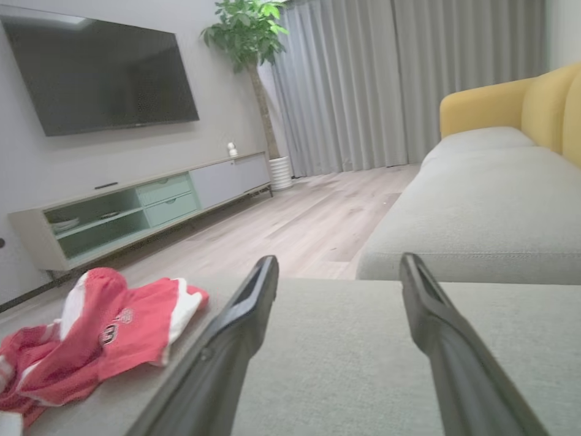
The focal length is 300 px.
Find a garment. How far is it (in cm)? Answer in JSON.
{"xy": [117, 329], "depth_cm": 34.4}
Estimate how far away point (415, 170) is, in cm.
316.7
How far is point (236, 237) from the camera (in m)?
2.115
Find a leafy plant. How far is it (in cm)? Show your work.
Location: (246, 32)
Endpoints: (203, 39), (279, 25)
Size in pixels = √((279 − 203)² + (39 − 25)²) = 77 px
Actual size ≈ 78.5 cm
Distance from the camera = focal length × actual size / size in pixels = 300 × 78.5 / 77 = 305.8 cm
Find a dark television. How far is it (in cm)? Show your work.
Location: (102, 68)
Endpoints: (92, 19), (104, 128)
Size in pixels = √((104 − 92)² + (128 − 19)²) = 110 px
Actual size ≈ 75.2 cm
Distance from the camera = focal length × actual size / size in pixels = 300 × 75.2 / 110 = 205.1 cm
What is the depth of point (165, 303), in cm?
43.1
